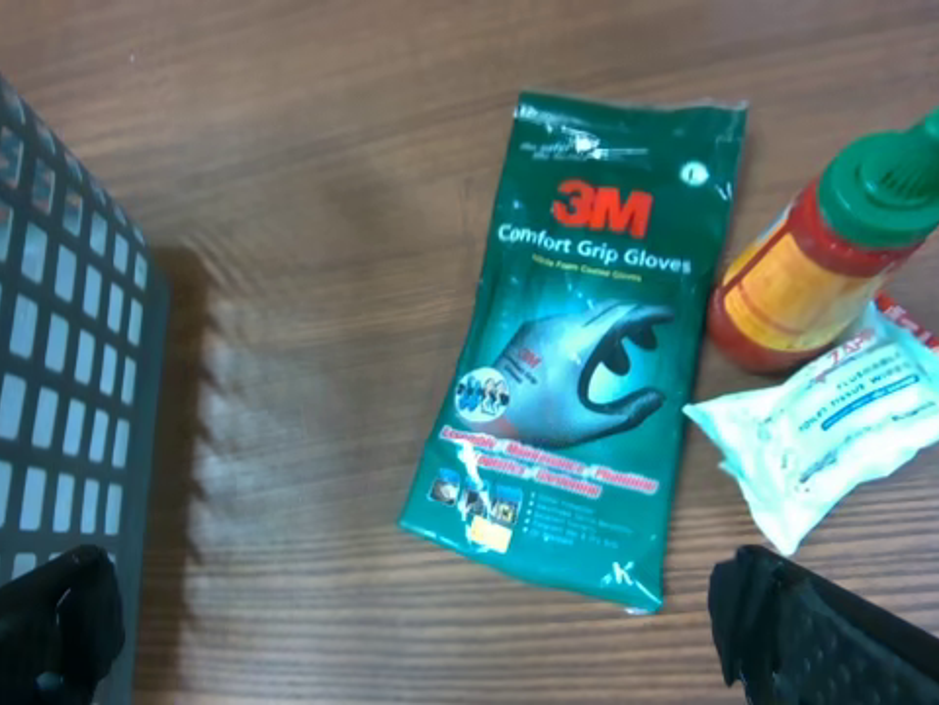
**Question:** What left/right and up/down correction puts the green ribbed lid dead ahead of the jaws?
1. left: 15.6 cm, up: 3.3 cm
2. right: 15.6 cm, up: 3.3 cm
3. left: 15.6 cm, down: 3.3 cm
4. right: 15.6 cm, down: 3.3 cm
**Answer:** 2

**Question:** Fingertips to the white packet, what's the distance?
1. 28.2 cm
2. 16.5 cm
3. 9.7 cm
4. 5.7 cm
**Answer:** 1

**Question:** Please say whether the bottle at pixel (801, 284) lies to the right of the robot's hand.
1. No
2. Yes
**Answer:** 2

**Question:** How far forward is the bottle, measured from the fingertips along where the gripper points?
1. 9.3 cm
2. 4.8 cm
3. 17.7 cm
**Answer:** 3

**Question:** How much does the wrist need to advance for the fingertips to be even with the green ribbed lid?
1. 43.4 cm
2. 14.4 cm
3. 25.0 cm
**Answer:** 2

